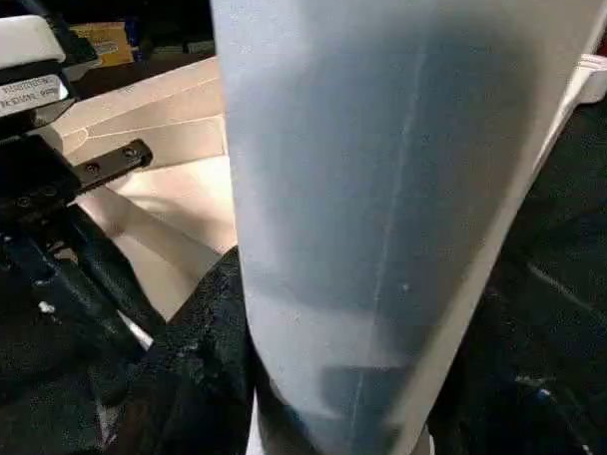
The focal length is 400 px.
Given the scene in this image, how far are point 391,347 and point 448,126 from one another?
0.035 metres

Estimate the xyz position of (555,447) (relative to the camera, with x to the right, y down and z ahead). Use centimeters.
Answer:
(3.5, 3.0, 5.3)

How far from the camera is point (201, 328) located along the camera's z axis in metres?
0.066

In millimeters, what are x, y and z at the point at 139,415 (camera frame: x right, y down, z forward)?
(-22, 26, 53)

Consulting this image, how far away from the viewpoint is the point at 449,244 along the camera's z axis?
2.09 inches

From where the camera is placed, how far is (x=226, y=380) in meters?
0.066

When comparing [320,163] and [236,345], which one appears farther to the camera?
[236,345]

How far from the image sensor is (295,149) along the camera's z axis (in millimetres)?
49

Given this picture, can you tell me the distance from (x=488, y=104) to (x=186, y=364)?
5.4 centimetres

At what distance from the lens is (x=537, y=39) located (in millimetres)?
40

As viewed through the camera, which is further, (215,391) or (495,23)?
(215,391)

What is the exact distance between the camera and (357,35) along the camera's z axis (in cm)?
4.1

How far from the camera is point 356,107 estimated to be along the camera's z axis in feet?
0.144

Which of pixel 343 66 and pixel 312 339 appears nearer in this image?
pixel 343 66

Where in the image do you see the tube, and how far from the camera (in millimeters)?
[389, 190], 48 millimeters

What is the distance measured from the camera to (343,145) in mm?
46

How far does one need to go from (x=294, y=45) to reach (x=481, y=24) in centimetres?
1.9
